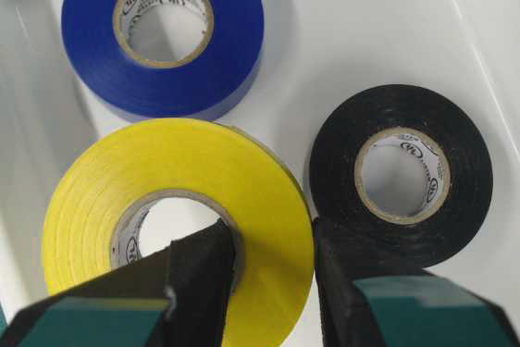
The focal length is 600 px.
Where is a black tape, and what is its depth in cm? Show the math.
Position in the image: (334, 169)
Opposite edges: (323, 125), (486, 211)
Size in the image = √((486 − 323)² + (211 − 125)²) = 184 px
Physical size ≈ 6.9 cm
Distance = focal length × physical size ÷ size in the image = 600 × 6.9 ÷ 184 = 22.5 cm
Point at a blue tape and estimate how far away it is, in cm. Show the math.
Position in the image: (230, 42)
Opposite edges: (66, 52), (260, 52)
Size in the image = 260 − 66 = 194 px
Physical size ≈ 7.1 cm
Distance = focal length × physical size ÷ size in the image = 600 × 7.1 ÷ 194 = 22.0 cm
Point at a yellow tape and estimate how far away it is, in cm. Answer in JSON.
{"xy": [269, 198], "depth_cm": 14.1}
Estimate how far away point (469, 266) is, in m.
0.242
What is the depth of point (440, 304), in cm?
9.0
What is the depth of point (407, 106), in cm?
22.7
